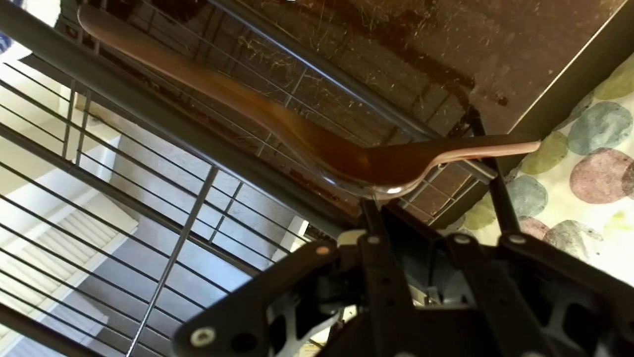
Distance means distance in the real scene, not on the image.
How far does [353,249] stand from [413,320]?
5.0cm

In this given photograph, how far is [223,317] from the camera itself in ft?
0.290

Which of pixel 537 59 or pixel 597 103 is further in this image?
pixel 597 103

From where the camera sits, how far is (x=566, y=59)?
1.337ft

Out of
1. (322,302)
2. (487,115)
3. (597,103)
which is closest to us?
(322,302)

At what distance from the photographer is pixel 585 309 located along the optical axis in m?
0.097

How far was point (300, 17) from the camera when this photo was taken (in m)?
0.442

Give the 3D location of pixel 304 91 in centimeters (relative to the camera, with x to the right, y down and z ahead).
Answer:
(-2.0, -12.0, 48.9)

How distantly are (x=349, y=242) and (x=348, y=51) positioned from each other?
0.367m

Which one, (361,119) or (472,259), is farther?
(361,119)

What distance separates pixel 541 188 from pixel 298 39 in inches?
34.14

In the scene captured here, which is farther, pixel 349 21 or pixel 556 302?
pixel 349 21

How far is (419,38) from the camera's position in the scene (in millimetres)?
428

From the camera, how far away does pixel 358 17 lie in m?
0.430

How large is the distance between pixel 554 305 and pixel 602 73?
3.846ft

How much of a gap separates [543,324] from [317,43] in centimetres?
41.4

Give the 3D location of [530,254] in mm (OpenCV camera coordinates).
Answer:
(67, 23, 115)

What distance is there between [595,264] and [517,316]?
1131 millimetres

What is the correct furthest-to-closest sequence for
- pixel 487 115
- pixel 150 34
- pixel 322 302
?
pixel 150 34
pixel 487 115
pixel 322 302

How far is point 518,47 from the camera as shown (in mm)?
411

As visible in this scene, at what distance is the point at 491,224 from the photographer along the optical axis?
43.99 inches

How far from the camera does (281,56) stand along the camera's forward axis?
1.552 ft

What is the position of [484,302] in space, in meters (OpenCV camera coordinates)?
(0.040, 0.030, 0.089)
